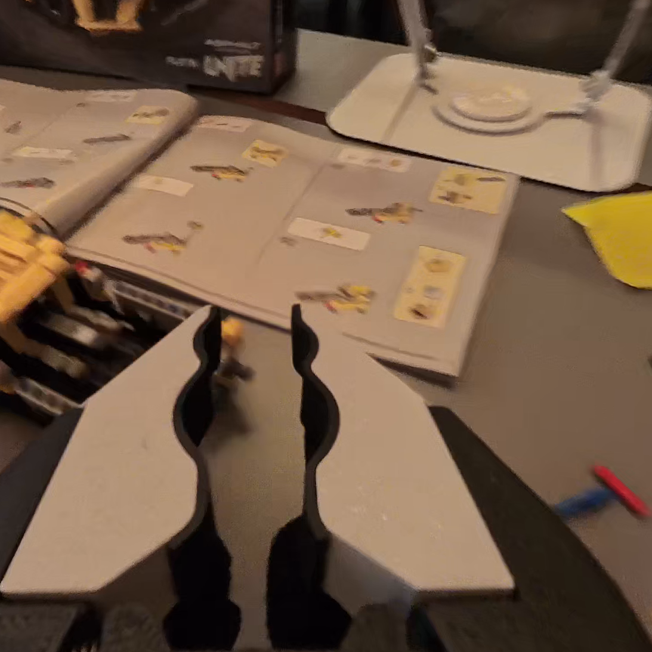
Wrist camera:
Question: Between the surface at (558, 108) and the surface at (92, 8), what's the distance?
1) 40.8 centimetres
2) 27.0 centimetres
Answer: 1) 40.8 centimetres

Question: Tell me if the surface at (532, 583) is farther away than the surface at (456, 407).
1) No
2) Yes
Answer: 1) No

Question: closest to cam between the surface at (333, 264) and the surface at (649, 416)?
1) the surface at (649, 416)
2) the surface at (333, 264)
Answer: 1) the surface at (649, 416)

Question: What distance is the surface at (558, 108) from the camera at?
1) 42.3 centimetres
2) 74.4 centimetres
Answer: 1) 42.3 centimetres

Question: How far does the surface at (139, 55) lie from the point of view of this shot?
1) 22.2 centimetres
2) 45.1 centimetres
Answer: 2) 45.1 centimetres

Question: depth from camera for the surface at (92, 8)
1) 43.2 centimetres
2) 22.3 centimetres
Answer: 1) 43.2 centimetres

